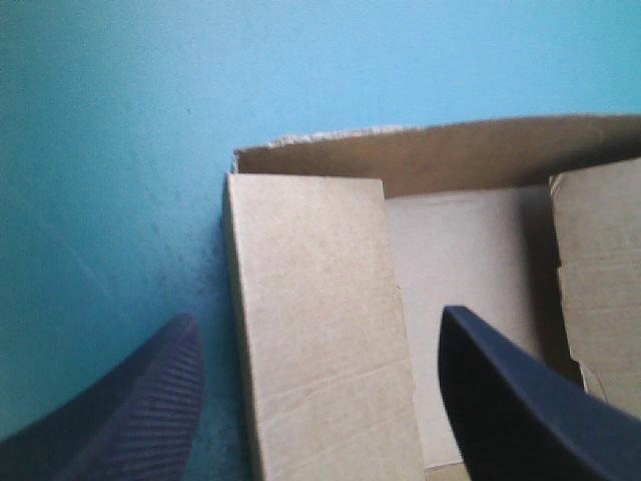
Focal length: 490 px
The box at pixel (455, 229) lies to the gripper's right.
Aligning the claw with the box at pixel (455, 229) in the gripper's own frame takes 3.9 in to the right and 2.4 in down.
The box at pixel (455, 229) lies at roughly 13.8 in from the camera.
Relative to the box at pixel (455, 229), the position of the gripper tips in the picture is lower.
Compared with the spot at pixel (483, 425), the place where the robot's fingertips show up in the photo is higher.
